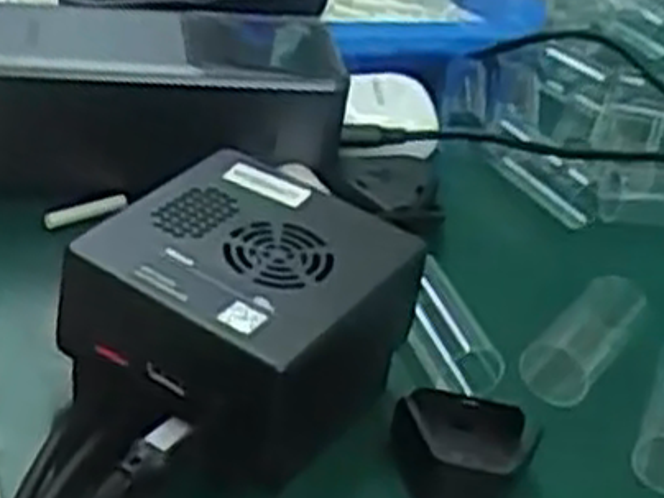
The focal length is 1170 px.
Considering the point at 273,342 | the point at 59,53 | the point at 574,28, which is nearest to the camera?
the point at 273,342

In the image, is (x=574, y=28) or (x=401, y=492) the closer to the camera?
(x=401, y=492)

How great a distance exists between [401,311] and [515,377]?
4.4 centimetres

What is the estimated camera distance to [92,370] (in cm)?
31.4

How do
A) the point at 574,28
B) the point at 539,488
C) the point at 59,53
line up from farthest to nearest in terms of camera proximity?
the point at 574,28 → the point at 59,53 → the point at 539,488

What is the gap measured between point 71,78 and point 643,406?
21.0 cm

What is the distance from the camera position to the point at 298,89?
0.408m

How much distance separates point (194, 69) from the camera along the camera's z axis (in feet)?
1.287

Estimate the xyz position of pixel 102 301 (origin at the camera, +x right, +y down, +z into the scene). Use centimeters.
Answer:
(-6.1, 1.4, 30.6)

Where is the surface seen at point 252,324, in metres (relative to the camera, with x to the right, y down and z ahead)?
(-0.020, 0.019, 0.293)

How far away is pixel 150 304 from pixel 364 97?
180mm

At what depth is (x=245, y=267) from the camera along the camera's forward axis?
31.4 centimetres

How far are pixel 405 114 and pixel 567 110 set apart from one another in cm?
10.6

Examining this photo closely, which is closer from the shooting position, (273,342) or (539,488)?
(273,342)

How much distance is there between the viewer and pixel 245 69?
401 mm

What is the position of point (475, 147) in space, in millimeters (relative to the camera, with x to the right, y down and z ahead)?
(53, -38, 451)

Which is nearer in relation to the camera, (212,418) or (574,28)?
(212,418)

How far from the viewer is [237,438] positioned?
0.300 metres

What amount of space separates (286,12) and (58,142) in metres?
0.103

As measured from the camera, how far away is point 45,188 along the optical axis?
0.398 meters

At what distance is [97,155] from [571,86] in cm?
23.2

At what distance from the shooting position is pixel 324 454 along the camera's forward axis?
0.328 m

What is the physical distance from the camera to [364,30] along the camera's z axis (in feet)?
1.612
